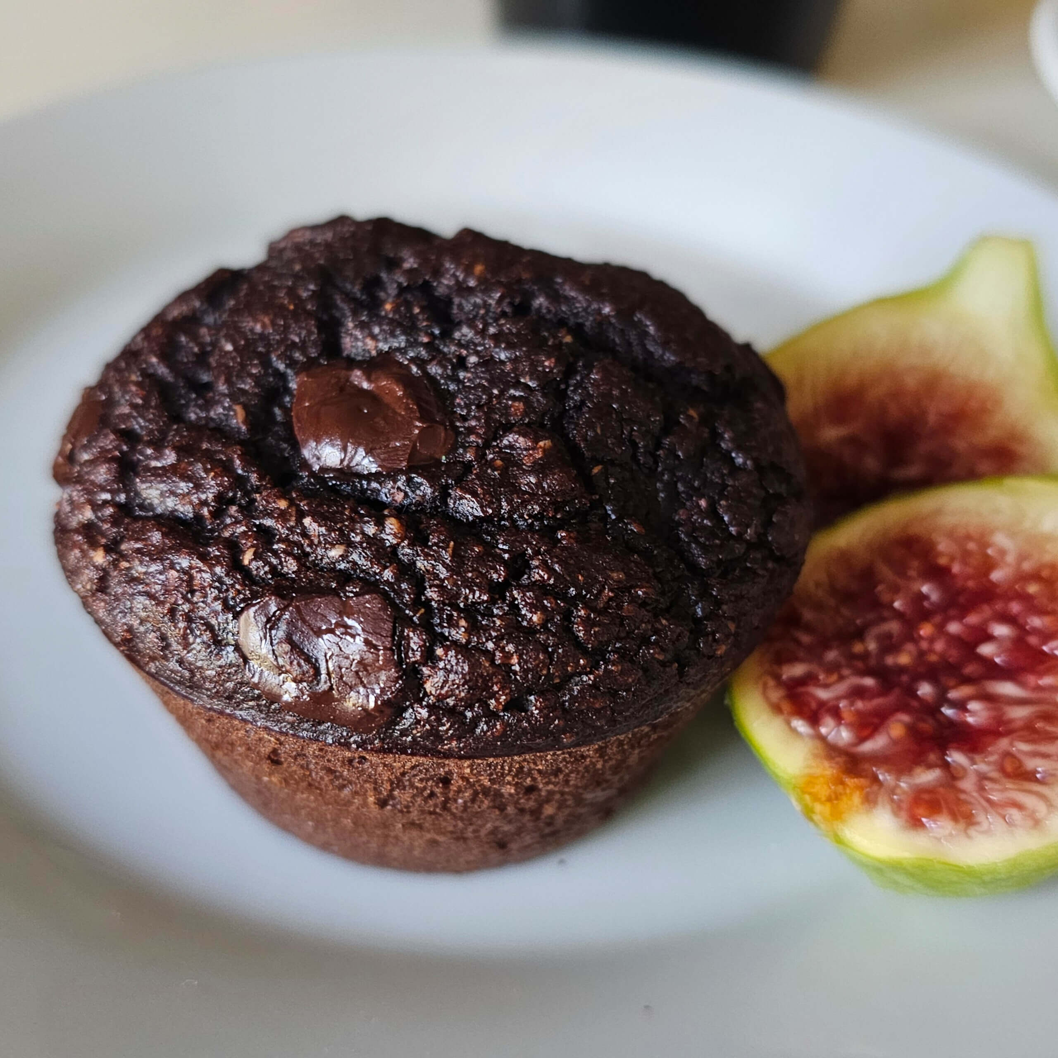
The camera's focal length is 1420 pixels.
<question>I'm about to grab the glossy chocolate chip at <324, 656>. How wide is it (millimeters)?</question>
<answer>15</answer>
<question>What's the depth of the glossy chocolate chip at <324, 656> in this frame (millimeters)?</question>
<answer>125</answer>
